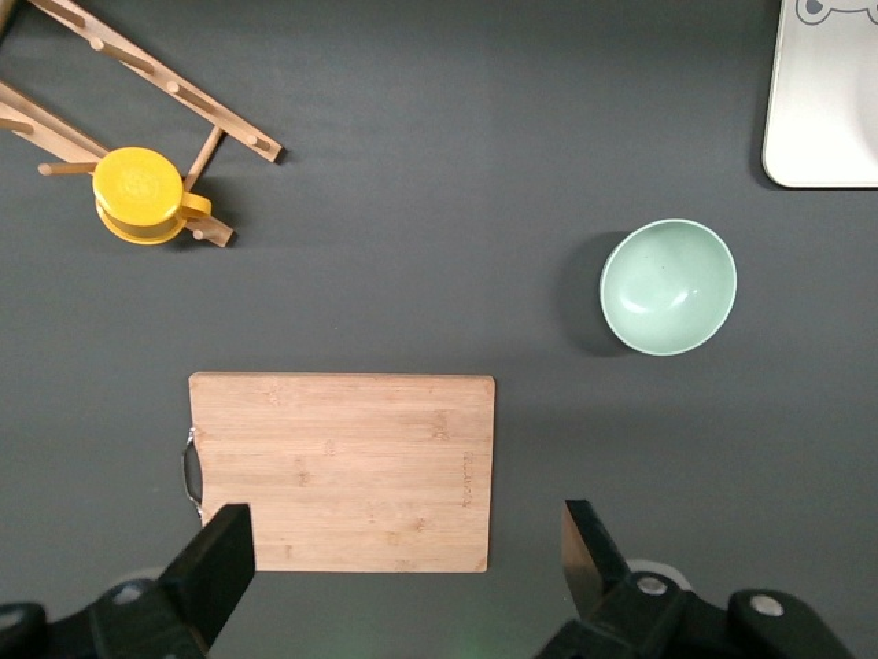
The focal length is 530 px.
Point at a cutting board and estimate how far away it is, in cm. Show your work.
Position in the image: (361, 472)
Edges: (202, 471), (490, 474)
Size in pixels = sqrt((490 - 202)^2 + (474 - 471)^2) = 288 px
Real size ≈ 32.5 cm
Distance = focal length * real size / size in pixels = 530 * 32.5 / 288 = 59.8 cm
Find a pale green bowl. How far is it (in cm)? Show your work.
Position in the image: (668, 280)
Edges: (600, 287), (736, 287)
Size in pixels = 736 - 600 = 136 px
Real size ≈ 13.1 cm
Distance = focal length * real size / size in pixels = 530 * 13.1 / 136 = 51.1 cm
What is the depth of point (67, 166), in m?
0.434
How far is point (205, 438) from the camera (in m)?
0.588
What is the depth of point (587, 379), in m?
0.593
